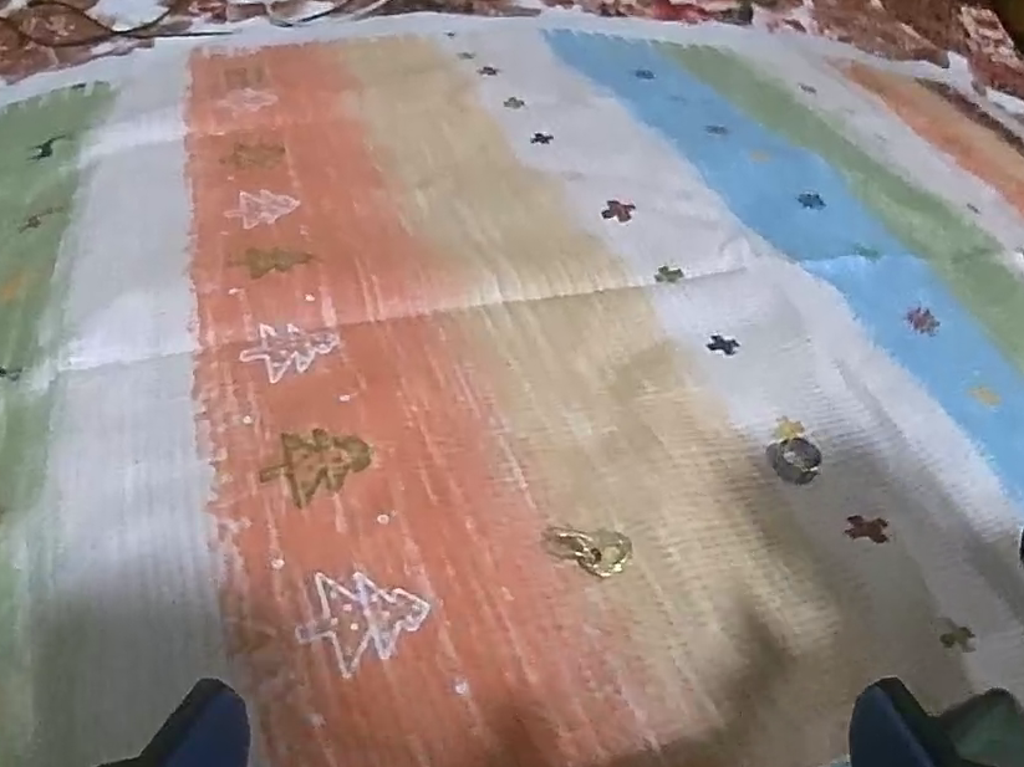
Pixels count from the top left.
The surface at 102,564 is 0.0 inches above the bed.
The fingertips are 3.5 inches off the bed.
